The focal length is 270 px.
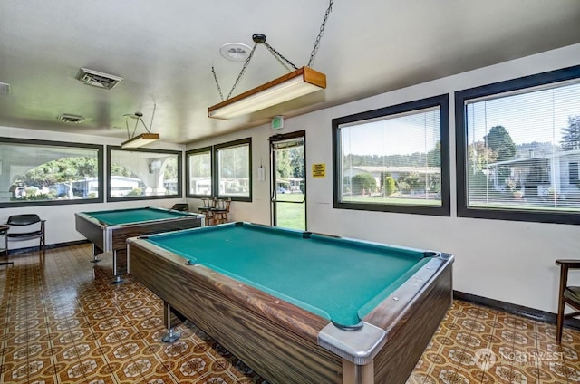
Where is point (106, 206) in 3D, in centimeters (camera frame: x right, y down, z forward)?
(-417, 32, 613)

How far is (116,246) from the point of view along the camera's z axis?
313 centimetres

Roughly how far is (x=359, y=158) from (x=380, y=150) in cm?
33

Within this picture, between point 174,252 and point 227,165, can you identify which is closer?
point 174,252

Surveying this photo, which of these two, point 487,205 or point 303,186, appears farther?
point 303,186

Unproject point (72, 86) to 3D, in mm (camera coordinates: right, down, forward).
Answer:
(-2483, -1203, 3076)

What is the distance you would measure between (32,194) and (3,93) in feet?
9.70

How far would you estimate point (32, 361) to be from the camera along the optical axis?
6.57 ft

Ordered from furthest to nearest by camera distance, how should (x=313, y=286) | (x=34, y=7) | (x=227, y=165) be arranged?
1. (x=227, y=165)
2. (x=34, y=7)
3. (x=313, y=286)

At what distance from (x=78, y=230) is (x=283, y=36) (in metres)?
4.56

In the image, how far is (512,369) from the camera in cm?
188

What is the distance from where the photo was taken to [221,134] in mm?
6156

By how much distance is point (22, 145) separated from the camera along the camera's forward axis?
5250 millimetres

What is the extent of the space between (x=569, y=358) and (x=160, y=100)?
483 centimetres

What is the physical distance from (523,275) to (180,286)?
10.1ft

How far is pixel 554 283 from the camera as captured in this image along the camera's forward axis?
2447 millimetres

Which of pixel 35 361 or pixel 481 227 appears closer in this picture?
pixel 35 361

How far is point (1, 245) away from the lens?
5.00 m

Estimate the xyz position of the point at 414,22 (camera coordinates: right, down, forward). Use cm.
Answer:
(90, -123, 196)

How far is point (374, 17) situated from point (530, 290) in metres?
2.82

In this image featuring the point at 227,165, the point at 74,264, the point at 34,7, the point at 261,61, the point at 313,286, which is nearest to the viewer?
the point at 313,286

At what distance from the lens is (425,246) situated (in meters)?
3.21

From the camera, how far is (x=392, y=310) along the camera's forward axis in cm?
101
